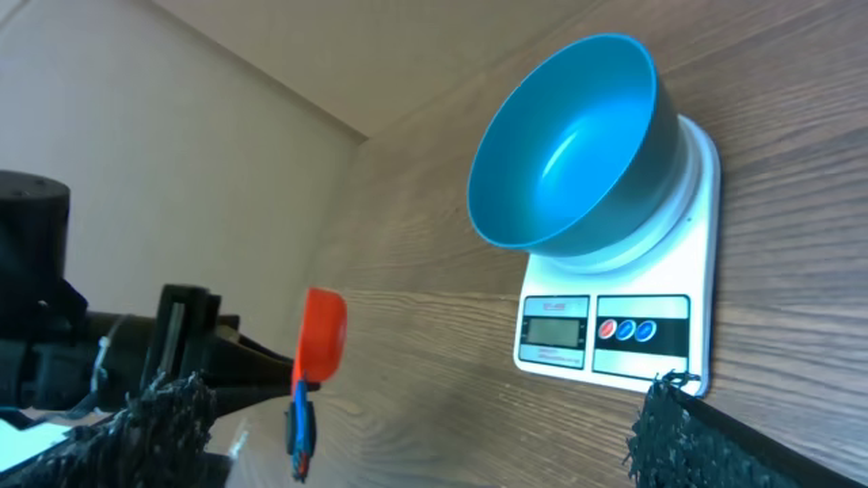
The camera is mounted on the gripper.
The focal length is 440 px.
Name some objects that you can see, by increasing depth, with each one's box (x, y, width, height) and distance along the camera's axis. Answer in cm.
white kitchen scale: [514, 115, 206, 281], 30.0 cm
blue plastic bowl: [468, 34, 210, 222], 37.2 cm

